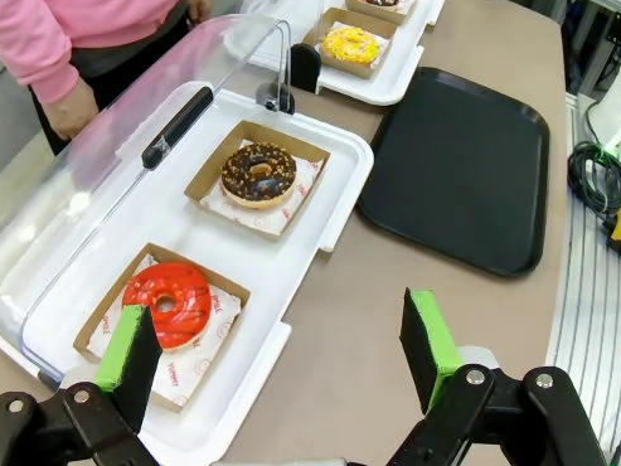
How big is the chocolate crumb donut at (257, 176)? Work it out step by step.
Real span: about 9.0 cm
Edge pixels: (221, 175), (295, 175)
Span in the image = 295 - 221 = 74 px
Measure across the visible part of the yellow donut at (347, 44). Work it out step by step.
Real span: about 8.9 cm
Edge pixels: (325, 38), (378, 51)
Span in the image = sqrt((378 - 325)^2 + (51 - 38)^2) = 55 px
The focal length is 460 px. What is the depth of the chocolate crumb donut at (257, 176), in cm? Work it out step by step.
Depth = focal length * real span / span in the image = 460 * 9.0 / 74 = 55.9 cm
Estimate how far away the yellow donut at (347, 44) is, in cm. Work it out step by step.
Depth = focal length * real span / span in the image = 460 * 8.9 / 55 = 74.4 cm
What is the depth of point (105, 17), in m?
0.637
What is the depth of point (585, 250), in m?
0.664
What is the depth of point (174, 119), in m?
0.369
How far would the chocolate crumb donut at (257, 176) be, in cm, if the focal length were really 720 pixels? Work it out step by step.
Depth = focal length * real span / span in the image = 720 * 9.0 / 74 = 87.6 cm
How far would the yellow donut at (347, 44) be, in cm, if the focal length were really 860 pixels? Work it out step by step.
Depth = focal length * real span / span in the image = 860 * 8.9 / 55 = 139.2 cm
